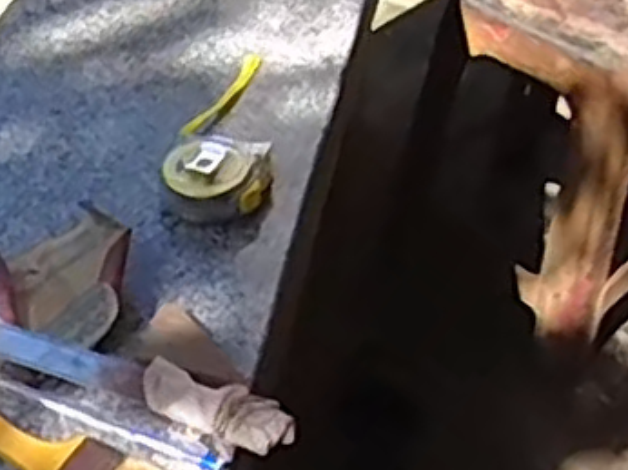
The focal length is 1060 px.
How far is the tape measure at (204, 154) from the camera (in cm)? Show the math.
Edges: (248, 55), (248, 218)
Physical size ≈ 11.8 cm
Apparent size = 218 − 55 = 163 px
Distance from the camera = focal length × physical size ÷ apparent size = 1060 × 11.8 ÷ 163 = 76.7 cm
